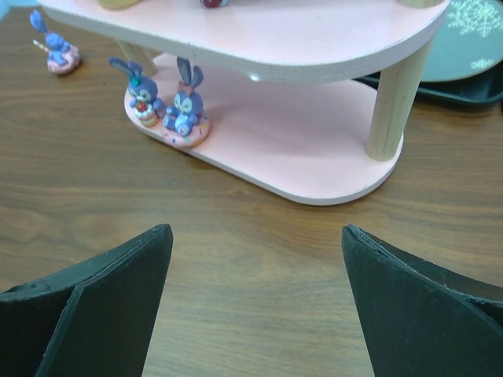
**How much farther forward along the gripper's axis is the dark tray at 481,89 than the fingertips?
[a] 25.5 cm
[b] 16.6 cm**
a

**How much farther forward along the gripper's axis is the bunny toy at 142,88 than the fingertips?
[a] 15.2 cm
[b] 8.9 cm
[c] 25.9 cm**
c

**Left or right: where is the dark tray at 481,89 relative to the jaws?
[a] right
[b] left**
a

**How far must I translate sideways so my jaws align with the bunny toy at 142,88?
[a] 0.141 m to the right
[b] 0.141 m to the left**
b

